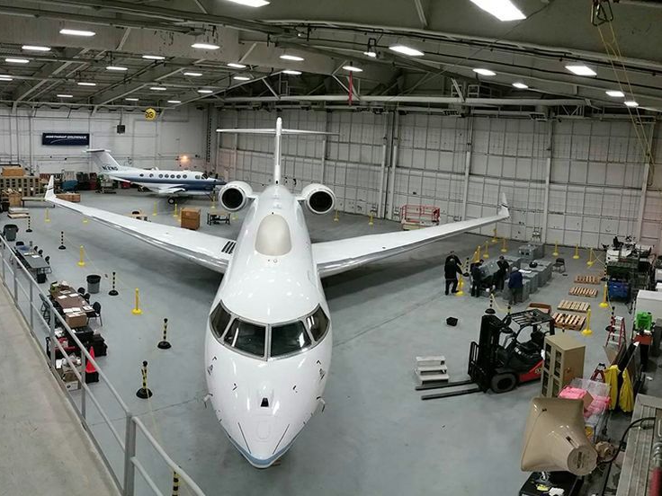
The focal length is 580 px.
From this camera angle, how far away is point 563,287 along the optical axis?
2097 centimetres

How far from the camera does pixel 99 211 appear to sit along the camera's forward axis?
73.9 ft

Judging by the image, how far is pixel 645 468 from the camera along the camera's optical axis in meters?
6.27

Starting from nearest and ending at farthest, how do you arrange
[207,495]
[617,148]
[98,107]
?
[207,495], [617,148], [98,107]

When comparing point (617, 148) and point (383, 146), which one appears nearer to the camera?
point (617, 148)

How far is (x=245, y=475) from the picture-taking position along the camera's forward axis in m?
8.89

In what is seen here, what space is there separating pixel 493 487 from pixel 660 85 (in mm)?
8612

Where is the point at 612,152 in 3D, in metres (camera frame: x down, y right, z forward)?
(-4.37, 12.82, 26.33)

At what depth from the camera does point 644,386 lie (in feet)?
41.8

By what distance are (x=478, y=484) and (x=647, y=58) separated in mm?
6871

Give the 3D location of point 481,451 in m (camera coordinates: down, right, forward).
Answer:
(3.53, 2.61, 10.00)

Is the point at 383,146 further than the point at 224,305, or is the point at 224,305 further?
the point at 383,146

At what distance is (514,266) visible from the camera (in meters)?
20.8

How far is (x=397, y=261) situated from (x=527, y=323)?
10804 millimetres

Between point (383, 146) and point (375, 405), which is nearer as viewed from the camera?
point (375, 405)

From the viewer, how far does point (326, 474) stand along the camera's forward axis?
9086 millimetres

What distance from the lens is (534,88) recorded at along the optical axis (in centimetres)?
1828

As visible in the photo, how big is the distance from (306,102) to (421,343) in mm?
26613

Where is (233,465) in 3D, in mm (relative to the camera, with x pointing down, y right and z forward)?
(3445, -1548, 9156)

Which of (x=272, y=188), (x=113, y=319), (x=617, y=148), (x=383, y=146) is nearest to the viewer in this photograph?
(x=113, y=319)

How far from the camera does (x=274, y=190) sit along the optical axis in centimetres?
1784

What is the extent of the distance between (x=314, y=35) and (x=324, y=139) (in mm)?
20482

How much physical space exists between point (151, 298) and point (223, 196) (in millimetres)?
5514
